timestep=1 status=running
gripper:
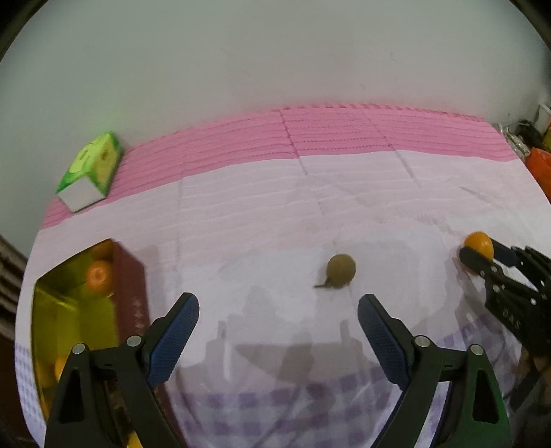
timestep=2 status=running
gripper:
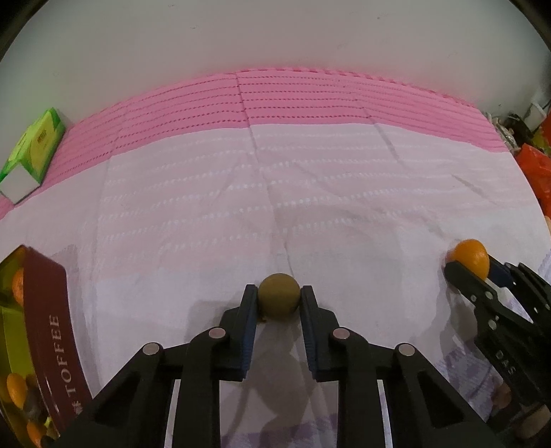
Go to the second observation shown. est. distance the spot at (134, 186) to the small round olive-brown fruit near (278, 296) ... 0.153 meters.
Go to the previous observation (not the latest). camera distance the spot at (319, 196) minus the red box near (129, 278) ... 0.073 meters.
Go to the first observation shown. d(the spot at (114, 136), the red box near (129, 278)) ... 0.320 meters.
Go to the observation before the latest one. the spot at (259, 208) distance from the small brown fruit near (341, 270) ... 0.108 meters.
